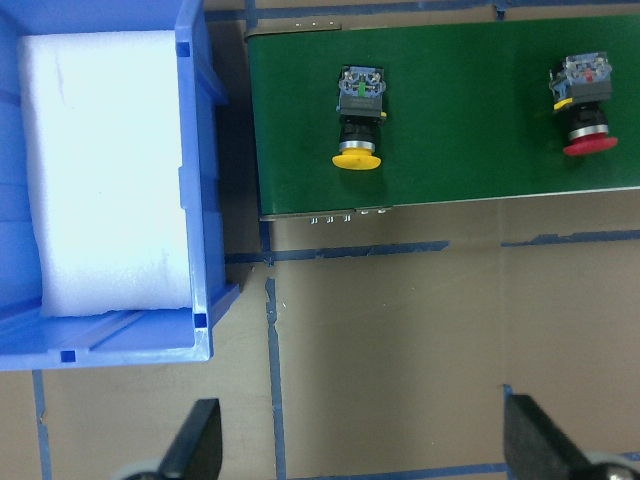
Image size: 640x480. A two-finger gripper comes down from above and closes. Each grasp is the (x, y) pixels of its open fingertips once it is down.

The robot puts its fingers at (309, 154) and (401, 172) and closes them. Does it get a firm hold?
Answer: Yes

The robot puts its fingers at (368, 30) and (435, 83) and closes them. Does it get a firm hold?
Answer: No

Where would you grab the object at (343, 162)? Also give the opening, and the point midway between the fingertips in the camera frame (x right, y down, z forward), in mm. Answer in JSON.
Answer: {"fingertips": [[319, 112], [400, 127]], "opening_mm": 70, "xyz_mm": [30, -100, 387]}

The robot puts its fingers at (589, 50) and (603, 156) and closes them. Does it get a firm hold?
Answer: Yes

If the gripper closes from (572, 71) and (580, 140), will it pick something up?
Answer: No

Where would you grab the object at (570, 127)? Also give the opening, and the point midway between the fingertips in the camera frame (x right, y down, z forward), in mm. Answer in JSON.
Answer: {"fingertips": [[542, 108], [609, 103]], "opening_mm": 59, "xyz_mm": [214, -113, 392]}

